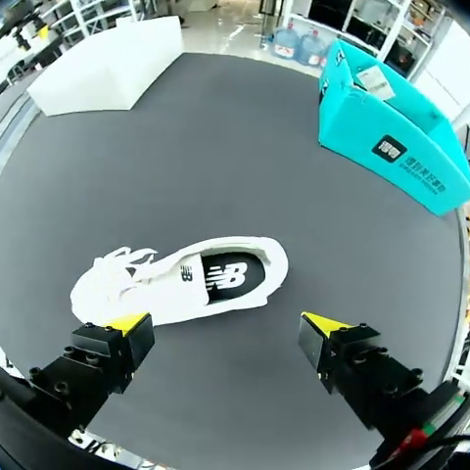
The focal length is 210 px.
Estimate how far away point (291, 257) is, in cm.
29.1
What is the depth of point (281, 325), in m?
0.27
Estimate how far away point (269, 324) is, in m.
0.27
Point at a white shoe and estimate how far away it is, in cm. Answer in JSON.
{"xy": [213, 276], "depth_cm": 24.5}
